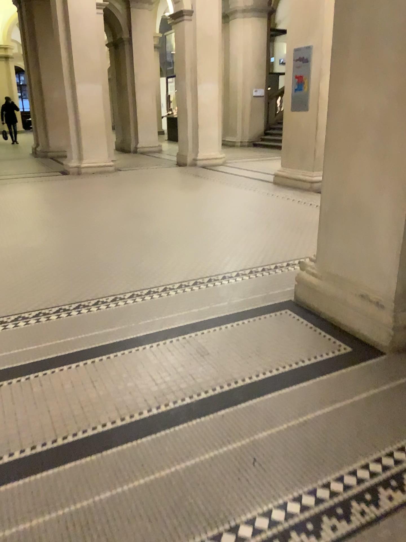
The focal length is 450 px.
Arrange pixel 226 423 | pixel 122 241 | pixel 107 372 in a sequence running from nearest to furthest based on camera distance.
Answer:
pixel 226 423, pixel 107 372, pixel 122 241

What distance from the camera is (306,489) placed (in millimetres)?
1547

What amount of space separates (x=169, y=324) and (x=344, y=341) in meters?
1.04

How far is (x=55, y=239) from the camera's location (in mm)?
4523

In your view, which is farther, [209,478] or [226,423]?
[226,423]

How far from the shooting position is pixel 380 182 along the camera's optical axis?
234 cm

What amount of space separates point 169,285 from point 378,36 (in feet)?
6.74

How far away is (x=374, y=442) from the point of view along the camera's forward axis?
69.4 inches

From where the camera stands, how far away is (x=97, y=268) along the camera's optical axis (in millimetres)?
3717

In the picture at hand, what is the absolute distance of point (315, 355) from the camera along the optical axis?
7.86 ft

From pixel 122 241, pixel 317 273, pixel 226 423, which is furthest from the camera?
pixel 122 241

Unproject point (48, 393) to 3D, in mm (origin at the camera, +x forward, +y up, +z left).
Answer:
(2076, -593, 708)

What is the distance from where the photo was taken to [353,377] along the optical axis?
7.18ft

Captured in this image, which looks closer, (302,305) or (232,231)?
(302,305)

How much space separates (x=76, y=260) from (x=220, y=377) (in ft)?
7.08

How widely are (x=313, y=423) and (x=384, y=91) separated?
1.61 meters

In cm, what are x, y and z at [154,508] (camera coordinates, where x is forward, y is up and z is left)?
(147, -79, 16)

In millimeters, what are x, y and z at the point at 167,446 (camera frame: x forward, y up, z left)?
(1745, -704, 136)

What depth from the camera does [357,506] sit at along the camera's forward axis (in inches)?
58.1

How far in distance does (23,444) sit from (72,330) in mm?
989

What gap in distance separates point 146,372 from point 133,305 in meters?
0.86

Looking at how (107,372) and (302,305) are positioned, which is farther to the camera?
(302,305)

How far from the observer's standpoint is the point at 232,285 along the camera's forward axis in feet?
11.0
